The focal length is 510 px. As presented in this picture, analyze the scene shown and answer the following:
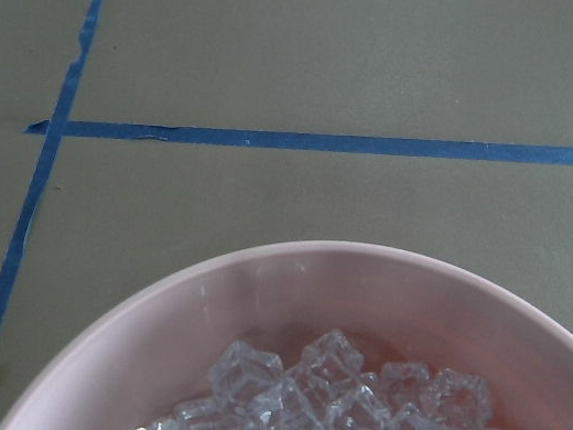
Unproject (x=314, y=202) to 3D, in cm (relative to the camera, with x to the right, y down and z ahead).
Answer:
(1.5, -0.7, 26.7)

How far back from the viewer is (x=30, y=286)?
268mm

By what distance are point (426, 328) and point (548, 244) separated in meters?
0.108

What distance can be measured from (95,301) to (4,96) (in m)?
0.148

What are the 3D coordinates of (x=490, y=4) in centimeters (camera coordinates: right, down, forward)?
(12.1, -12.5, 30.1)

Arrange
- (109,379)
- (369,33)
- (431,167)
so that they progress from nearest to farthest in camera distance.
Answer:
(109,379) < (431,167) < (369,33)

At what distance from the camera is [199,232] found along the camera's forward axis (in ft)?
0.879

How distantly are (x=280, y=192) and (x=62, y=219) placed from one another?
0.119 m

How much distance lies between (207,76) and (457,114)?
14.5 cm

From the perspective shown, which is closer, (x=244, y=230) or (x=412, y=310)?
(x=412, y=310)

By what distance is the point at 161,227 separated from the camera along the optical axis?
0.272m

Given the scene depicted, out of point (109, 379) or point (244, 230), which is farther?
point (244, 230)

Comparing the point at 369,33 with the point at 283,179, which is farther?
the point at 369,33

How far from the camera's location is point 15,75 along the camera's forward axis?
0.322 metres

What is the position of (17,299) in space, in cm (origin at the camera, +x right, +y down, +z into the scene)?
(-13.9, 4.4, 26.7)

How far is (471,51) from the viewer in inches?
11.45

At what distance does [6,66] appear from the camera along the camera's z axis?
32.5 centimetres

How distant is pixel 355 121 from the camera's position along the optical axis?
282 millimetres

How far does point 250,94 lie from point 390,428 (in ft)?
0.641

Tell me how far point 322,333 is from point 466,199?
0.372 feet

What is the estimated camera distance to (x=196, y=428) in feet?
0.629

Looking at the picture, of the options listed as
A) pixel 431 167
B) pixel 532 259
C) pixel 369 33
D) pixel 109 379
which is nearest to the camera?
pixel 109 379

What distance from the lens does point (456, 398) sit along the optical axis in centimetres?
18.1
